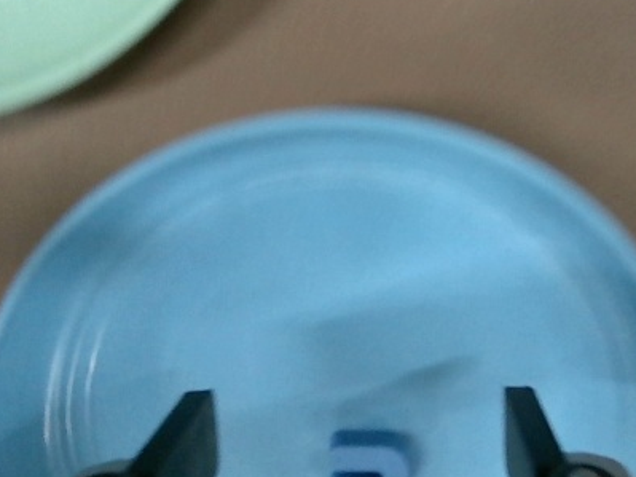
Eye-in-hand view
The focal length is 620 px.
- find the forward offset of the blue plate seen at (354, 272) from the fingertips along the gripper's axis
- 1.1 centimeters.
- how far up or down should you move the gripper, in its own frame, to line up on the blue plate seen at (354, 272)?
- 3.4 centimeters up.
